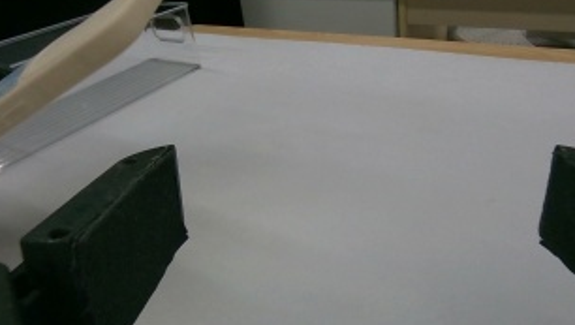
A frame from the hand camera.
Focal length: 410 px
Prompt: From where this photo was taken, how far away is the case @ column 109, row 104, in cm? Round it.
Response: 42 centimetres.

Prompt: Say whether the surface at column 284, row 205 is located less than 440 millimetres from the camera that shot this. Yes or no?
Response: Yes.

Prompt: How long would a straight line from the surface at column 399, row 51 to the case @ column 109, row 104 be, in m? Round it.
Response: 0.30 metres.

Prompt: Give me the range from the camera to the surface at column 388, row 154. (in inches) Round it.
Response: 11 inches.

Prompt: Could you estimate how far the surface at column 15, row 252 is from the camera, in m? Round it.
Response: 0.26 metres.

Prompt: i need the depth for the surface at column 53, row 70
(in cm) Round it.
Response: 16 centimetres.

